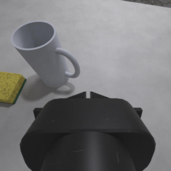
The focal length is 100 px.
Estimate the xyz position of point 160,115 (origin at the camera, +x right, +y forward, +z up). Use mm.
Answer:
(150, 201, -60)

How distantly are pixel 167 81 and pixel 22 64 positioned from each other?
36.3 centimetres

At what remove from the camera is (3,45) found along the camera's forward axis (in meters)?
0.315

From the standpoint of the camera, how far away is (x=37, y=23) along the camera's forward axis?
17.1 cm

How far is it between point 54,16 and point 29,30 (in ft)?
0.832

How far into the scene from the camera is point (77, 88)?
23.7 cm

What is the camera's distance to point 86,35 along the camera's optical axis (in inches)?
12.56

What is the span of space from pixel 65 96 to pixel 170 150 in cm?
21.8

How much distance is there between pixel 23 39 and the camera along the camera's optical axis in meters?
0.175

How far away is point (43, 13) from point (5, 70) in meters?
0.259

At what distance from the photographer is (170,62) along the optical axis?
0.258 m

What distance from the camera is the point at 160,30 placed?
0.316m

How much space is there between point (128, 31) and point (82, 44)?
15.3 centimetres

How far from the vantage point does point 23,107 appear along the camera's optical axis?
0.224 meters

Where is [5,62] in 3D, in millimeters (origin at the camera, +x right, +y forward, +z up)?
(-213, 284, 62)

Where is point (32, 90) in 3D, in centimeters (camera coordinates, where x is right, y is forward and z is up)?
(-12.1, 24.0, -1.3)

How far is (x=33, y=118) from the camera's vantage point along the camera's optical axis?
0.694 feet
